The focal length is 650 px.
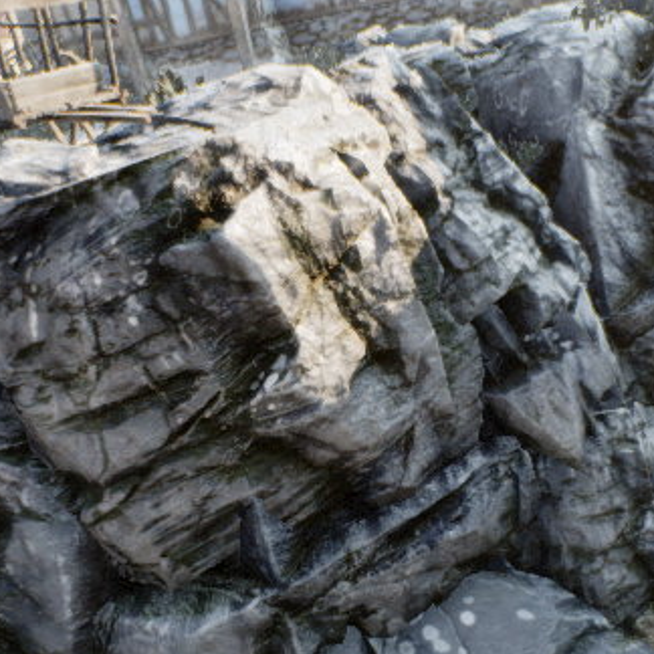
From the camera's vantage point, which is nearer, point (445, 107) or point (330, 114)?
point (330, 114)

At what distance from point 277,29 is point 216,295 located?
465 inches

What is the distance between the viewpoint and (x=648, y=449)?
8.88m

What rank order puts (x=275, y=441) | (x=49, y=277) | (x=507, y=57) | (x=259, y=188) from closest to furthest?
(x=49, y=277) < (x=259, y=188) < (x=275, y=441) < (x=507, y=57)

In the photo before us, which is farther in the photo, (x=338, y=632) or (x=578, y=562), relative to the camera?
(x=578, y=562)

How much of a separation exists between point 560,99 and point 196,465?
7391 millimetres

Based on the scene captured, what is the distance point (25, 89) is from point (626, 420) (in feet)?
26.5

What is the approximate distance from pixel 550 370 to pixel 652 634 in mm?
4259

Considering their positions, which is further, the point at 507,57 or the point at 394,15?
the point at 394,15

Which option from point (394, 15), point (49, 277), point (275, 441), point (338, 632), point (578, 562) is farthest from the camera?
point (394, 15)

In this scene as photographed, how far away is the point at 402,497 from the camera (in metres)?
7.69

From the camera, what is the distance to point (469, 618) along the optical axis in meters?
8.05

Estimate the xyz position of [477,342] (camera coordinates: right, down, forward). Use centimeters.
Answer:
(184, 23, 789)

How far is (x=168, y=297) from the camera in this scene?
5979 millimetres

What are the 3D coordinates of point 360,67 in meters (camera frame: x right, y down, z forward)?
(0.43, -3.16, 8.76)

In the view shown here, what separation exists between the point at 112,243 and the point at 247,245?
3.71 feet

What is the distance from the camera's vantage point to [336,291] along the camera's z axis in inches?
264

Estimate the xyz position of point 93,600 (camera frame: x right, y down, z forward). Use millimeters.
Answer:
(-2542, 2992, 6708)

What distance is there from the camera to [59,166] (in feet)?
19.9

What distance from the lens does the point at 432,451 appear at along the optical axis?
25.8 feet

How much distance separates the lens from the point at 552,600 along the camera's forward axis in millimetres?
8091

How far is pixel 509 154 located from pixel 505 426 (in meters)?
4.43

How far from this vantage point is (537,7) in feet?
73.9
